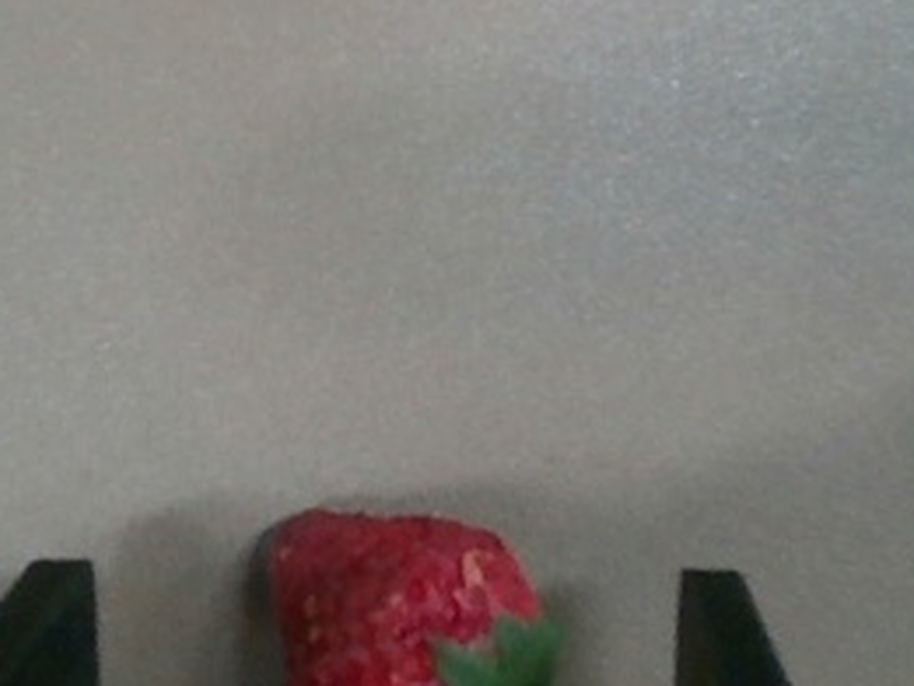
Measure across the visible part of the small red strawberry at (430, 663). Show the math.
Actual size ≈ 3.0 cm
Edge pixels: (288, 663), (555, 663)
Size in pixels = 555 - 288 = 267 px
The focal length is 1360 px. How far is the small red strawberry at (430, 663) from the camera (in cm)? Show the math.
Distance from the camera = focal length * actual size / size in pixels = 1360 * 3.0 / 267 = 15.3 cm
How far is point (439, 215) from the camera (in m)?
0.181
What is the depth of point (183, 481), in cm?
17.1
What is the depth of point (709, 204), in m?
0.186
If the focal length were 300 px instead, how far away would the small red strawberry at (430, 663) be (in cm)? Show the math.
Distance from the camera = focal length * actual size / size in pixels = 300 * 3.0 / 267 = 3.4 cm
